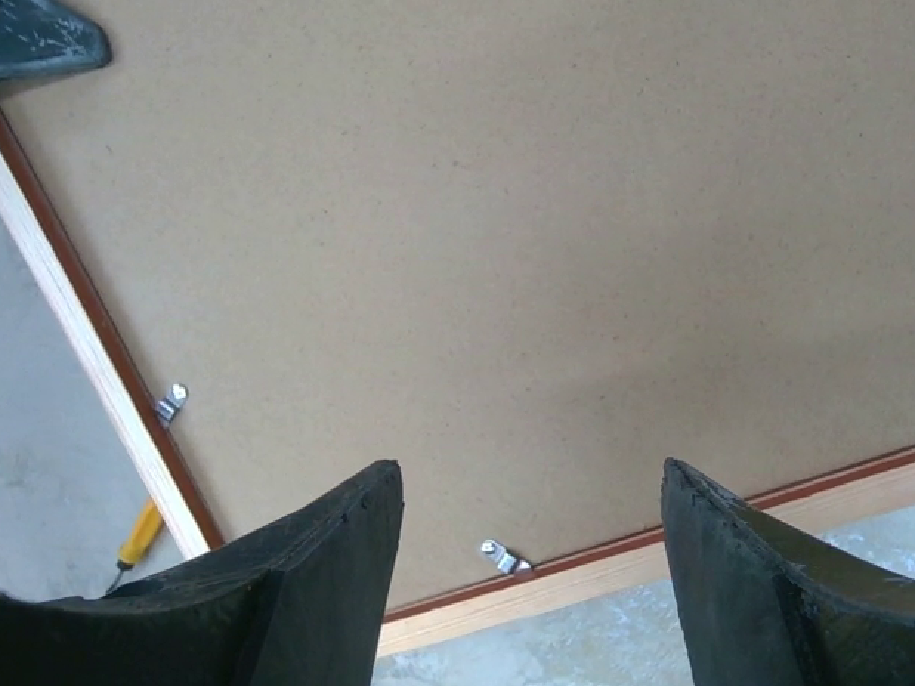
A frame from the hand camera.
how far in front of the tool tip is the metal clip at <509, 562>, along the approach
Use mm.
About 37 mm along the axis.
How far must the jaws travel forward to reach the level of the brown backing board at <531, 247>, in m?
About 0.117 m.
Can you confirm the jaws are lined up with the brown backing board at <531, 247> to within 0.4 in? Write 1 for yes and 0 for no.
0
